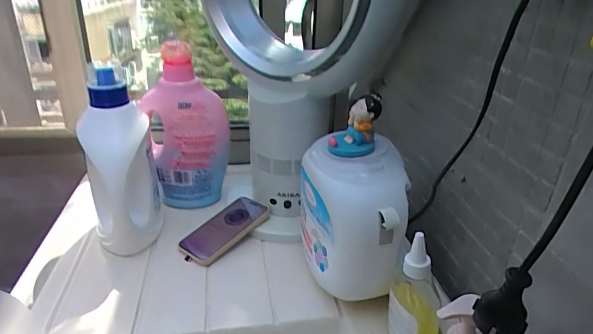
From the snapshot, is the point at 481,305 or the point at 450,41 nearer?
the point at 481,305

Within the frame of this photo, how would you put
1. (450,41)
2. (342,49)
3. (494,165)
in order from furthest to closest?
(342,49) > (450,41) > (494,165)

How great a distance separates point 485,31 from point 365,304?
41.0cm

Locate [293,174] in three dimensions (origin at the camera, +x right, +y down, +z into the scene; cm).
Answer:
(-0.5, 1.3, 70.5)

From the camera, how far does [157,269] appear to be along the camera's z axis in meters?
0.683

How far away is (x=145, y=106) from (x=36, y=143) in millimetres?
308

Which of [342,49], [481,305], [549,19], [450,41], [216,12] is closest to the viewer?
[481,305]

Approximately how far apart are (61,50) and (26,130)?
202 mm

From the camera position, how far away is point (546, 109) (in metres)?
0.433

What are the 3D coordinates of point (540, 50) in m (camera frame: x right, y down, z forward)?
(0.259, -0.124, 0.459)

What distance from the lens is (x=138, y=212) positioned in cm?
65.1

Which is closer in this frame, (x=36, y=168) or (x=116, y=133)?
(x=116, y=133)

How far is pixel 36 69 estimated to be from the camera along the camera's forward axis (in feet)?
2.499

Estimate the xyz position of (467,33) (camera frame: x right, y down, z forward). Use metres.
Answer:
(0.245, -0.192, 0.619)

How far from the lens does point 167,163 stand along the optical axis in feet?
2.501

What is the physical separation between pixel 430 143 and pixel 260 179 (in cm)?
28.9

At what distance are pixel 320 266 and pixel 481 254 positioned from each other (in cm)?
20.7

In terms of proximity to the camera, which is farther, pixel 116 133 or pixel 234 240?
pixel 234 240

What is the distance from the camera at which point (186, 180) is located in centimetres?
76.6

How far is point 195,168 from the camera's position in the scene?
749 mm

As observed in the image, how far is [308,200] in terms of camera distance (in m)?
0.609

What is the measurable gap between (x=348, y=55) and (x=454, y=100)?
0.216m

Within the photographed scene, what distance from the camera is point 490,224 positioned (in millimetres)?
512
